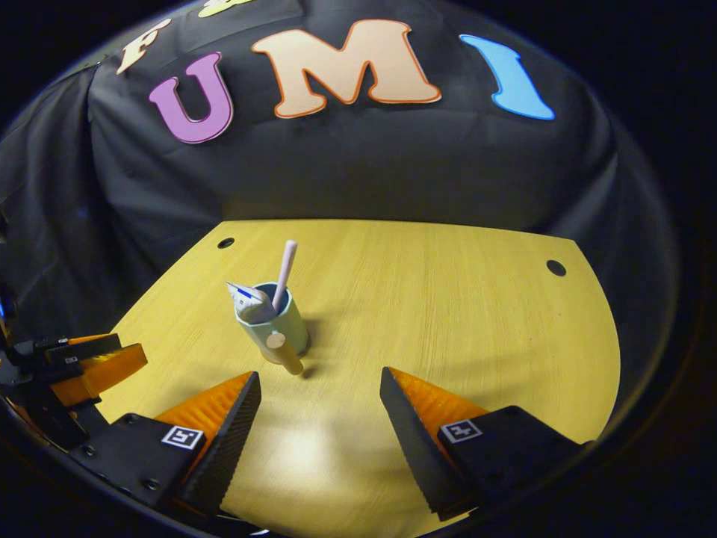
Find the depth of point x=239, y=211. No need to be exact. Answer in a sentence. Point x=239, y=211 lies at roughly 64 cm from the camera.
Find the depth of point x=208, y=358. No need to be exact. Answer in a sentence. Point x=208, y=358 lies at roughly 35 cm from the camera.
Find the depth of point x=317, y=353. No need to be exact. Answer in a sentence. Point x=317, y=353 lies at roughly 36 cm from the camera.
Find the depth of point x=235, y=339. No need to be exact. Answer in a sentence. Point x=235, y=339 lies at roughly 38 cm from the camera.
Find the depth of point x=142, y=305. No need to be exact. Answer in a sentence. Point x=142, y=305 lies at roughly 46 cm from the camera.
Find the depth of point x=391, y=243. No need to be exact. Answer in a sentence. Point x=391, y=243 lies at roughly 55 cm from the camera.
